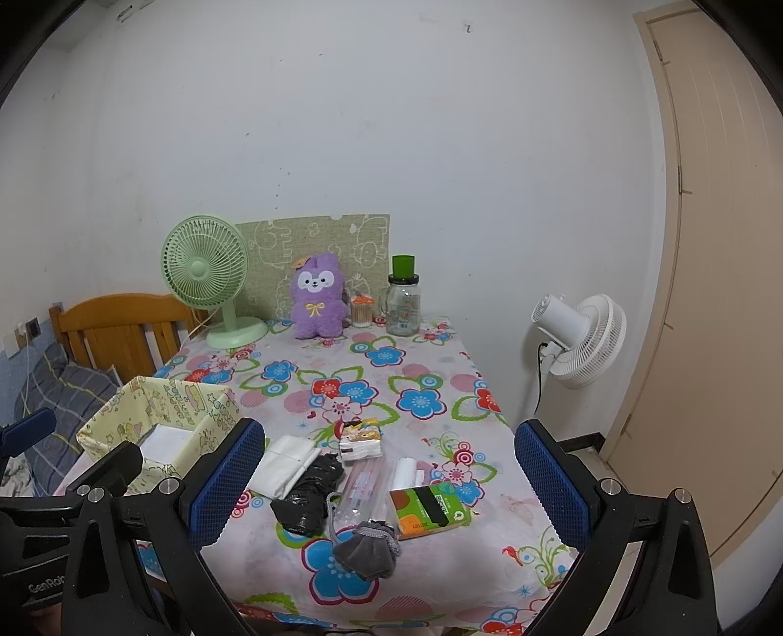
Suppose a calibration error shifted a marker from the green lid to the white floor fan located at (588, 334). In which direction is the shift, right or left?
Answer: right
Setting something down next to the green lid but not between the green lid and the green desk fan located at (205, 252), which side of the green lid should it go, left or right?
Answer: right
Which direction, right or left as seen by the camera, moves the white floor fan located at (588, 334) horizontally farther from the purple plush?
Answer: right
